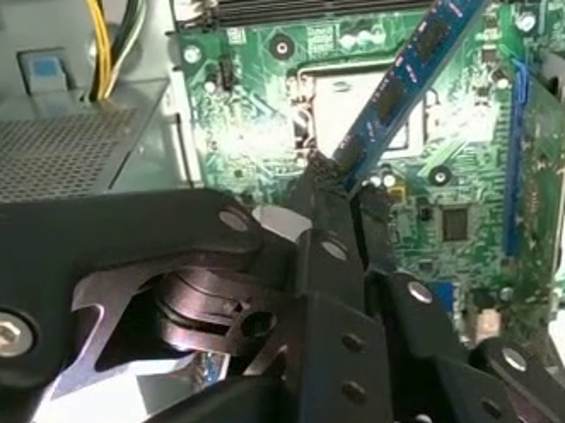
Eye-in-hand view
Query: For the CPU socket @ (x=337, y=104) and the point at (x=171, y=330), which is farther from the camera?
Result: the CPU socket @ (x=337, y=104)
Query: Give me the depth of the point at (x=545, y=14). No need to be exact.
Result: ~31 cm
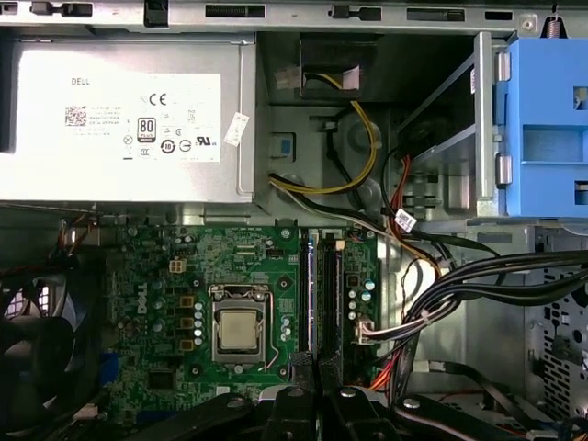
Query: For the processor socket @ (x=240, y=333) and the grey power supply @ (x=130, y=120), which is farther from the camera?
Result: the processor socket
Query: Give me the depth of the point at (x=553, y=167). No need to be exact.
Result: ~16 cm
